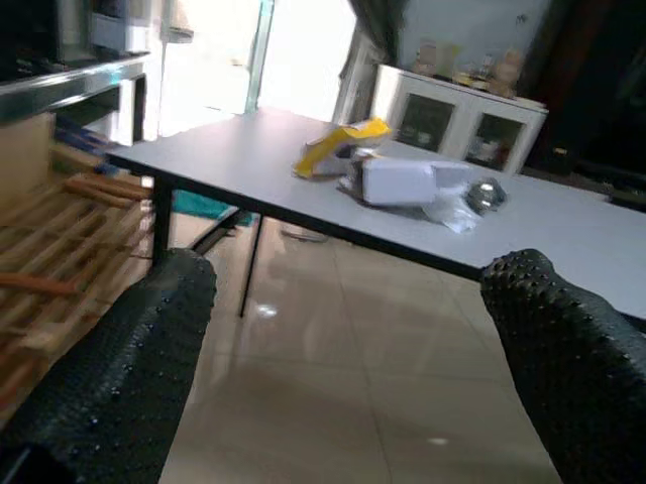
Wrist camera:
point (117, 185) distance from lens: 93.6 cm
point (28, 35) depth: 87.7 cm
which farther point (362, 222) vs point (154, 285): Point (362, 222)
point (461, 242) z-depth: 53.5 cm
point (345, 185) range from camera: 60.1 cm
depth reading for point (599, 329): 6.4 cm
